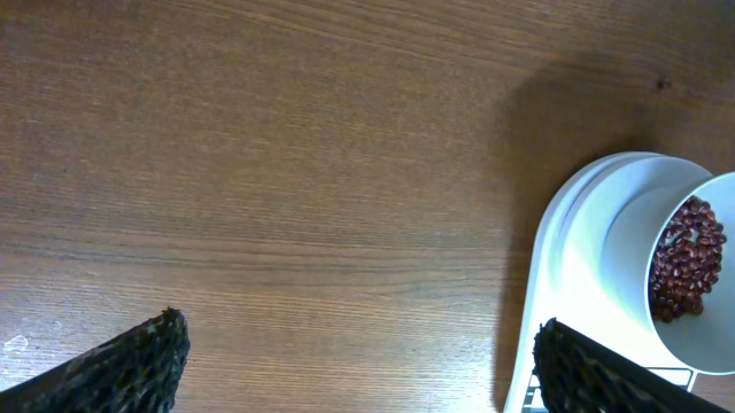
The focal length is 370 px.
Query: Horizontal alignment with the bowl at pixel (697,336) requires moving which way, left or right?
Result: right
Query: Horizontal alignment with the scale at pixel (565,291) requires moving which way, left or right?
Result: right
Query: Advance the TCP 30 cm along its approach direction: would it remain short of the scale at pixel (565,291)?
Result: no
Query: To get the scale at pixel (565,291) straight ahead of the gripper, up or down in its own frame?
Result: down
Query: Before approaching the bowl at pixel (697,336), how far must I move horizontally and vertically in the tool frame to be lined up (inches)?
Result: right by 8.6 in and down by 4.5 in
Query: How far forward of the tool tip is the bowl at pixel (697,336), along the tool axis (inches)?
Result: 4.4 in
